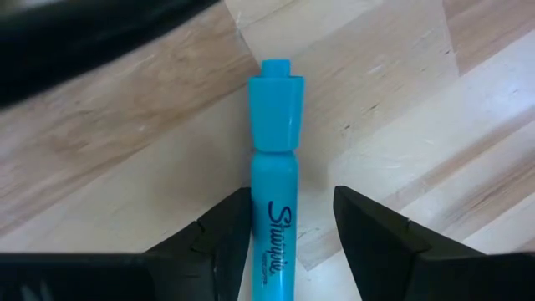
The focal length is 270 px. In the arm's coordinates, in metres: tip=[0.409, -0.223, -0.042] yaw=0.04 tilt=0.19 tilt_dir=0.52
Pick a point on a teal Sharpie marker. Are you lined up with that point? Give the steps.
Teal Sharpie marker: pixel (275, 168)
Going straight down, the gripper lands at: (294, 200)
Offset right in the image ≈ -0.010 m
Offset up in the image ≈ 0.019 m
Image right, in the arm's axes = (cos(yaw), sin(yaw)) = (cos(0.04), sin(0.04)) = (0.999, 0.040)
Image up, in the arm's axes = (-sin(yaw), cos(yaw)) = (-0.040, 0.999)
Move = offset right × image right + offset up × image up = -0.010 × (0.999, 0.040) + 0.019 × (-0.040, 0.999) = (-0.011, 0.019) m
Goal = tip + move = (0.409, -0.223) + (-0.011, 0.019) = (0.398, -0.204) m
Length of the move = √((-0.011)² + 0.019²) = 0.022 m
Lined up (within 0.02 m)? 0.022 ≥ 0.02, so no
